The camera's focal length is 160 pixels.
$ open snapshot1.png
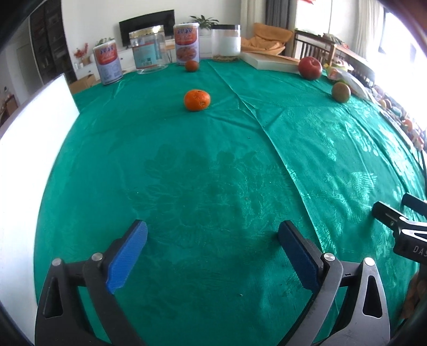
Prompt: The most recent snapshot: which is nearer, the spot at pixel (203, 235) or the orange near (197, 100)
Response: The spot at pixel (203, 235)

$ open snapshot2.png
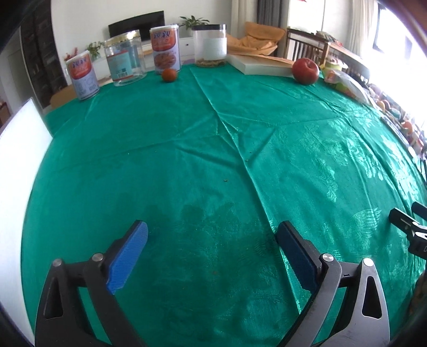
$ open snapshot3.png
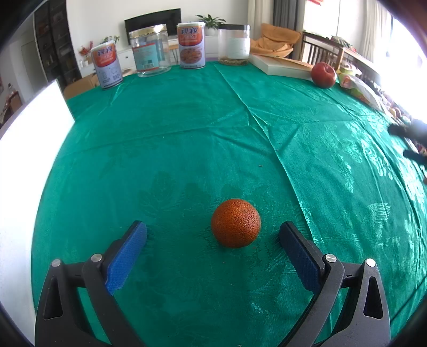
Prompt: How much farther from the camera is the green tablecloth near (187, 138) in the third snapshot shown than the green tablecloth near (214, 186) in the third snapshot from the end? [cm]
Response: 3.5 cm

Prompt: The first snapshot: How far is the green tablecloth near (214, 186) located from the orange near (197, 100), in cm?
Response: 11.8 cm

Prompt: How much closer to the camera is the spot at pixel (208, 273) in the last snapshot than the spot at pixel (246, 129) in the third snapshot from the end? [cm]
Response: 8.6 cm

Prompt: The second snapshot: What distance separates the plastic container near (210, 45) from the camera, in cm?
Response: 29.6 cm

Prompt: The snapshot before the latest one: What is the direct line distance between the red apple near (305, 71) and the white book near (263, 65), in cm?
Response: 9.7 cm

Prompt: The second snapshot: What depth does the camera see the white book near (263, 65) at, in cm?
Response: 29.6 cm

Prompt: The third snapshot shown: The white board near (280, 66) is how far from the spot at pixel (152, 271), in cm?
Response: 42.8 cm

